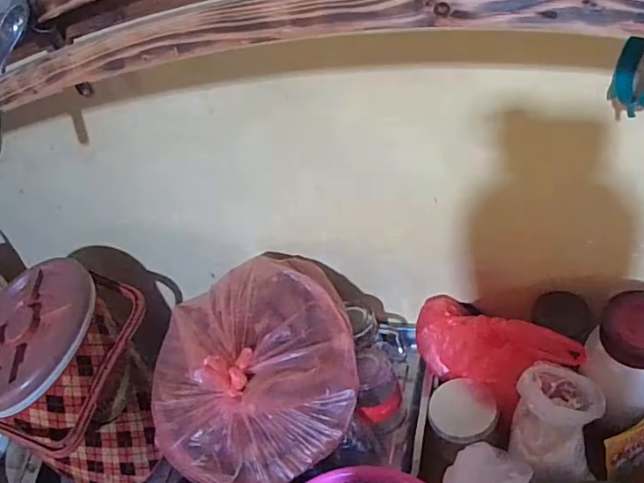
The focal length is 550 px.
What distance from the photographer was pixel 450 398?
65.4 centimetres

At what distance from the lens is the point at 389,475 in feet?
2.107

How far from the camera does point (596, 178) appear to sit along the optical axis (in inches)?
22.91

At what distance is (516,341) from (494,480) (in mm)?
170

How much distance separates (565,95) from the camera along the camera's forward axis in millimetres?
523

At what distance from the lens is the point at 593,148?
0.558 meters

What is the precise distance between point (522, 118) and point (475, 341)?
0.272 meters

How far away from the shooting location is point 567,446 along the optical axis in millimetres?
591

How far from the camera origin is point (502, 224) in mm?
671

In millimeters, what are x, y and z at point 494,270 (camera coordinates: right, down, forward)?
(243, 41, 737)

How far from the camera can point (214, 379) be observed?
65.3 centimetres

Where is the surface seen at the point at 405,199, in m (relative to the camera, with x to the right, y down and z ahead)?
(0.106, -0.054, 0.696)

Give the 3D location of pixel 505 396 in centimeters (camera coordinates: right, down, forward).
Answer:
(22.8, 19.7, 63.6)

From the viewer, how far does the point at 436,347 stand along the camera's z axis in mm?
723
